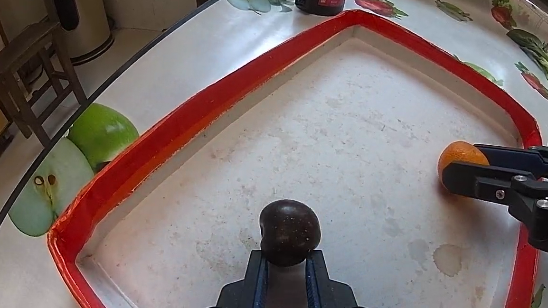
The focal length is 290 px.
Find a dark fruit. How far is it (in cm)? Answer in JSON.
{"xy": [290, 228], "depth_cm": 11.4}
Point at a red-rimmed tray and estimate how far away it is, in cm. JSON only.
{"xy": [118, 186], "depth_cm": 12.5}
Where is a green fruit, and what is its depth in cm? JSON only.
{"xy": [100, 132], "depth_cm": 14.6}
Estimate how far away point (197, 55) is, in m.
0.199
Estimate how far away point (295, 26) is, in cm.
26.2
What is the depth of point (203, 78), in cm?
19.3
